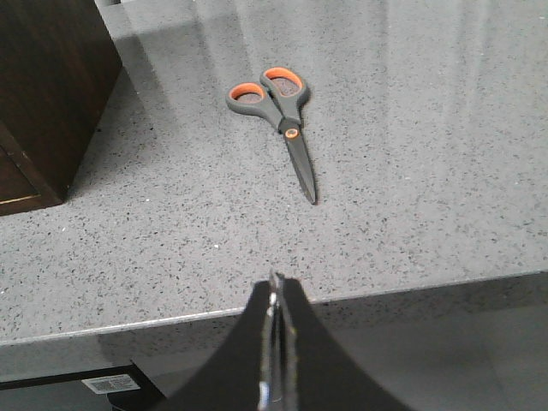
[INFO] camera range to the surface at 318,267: 26 cm
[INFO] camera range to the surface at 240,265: 28 cm
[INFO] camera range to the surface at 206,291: 27 cm
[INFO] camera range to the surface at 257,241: 29 cm
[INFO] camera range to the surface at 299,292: 10 cm
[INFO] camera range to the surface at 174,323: 26 cm
